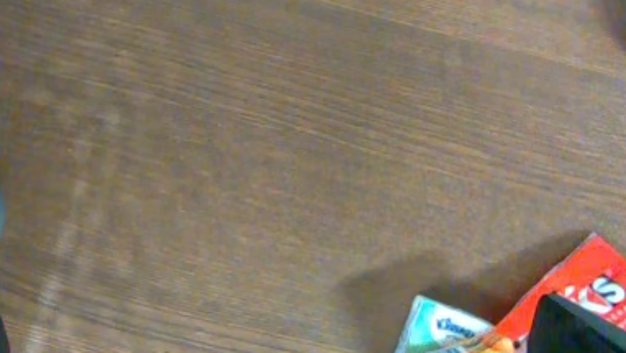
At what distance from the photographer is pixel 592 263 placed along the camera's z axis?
391mm

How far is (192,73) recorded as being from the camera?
39.5cm

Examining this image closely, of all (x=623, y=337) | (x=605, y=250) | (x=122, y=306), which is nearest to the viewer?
(x=623, y=337)

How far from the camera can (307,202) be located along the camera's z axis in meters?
0.390

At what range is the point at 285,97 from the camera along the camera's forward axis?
0.398 metres

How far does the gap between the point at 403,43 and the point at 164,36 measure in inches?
7.27

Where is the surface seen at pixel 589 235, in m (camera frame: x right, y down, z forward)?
(0.199, 0.042, 0.404)

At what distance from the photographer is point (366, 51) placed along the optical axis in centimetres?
40.8

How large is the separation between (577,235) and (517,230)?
1.75 inches

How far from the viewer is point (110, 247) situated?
1.229 feet

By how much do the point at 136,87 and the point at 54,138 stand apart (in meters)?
0.071

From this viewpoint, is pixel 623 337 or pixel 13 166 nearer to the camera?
pixel 623 337

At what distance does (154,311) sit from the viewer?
37.2 cm

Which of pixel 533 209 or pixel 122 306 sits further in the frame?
pixel 533 209

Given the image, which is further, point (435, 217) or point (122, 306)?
point (435, 217)

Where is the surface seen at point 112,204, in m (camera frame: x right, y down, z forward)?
(-0.146, 0.020, 0.378)

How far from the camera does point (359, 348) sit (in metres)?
0.381

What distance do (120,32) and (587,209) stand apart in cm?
37.4

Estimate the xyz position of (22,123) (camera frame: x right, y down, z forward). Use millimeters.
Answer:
(-217, -39, 379)

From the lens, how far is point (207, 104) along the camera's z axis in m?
0.393

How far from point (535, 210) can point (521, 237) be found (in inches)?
0.87

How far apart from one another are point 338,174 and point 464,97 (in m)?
0.114

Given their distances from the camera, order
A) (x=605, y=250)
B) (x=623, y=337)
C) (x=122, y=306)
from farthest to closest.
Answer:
(x=605, y=250)
(x=122, y=306)
(x=623, y=337)
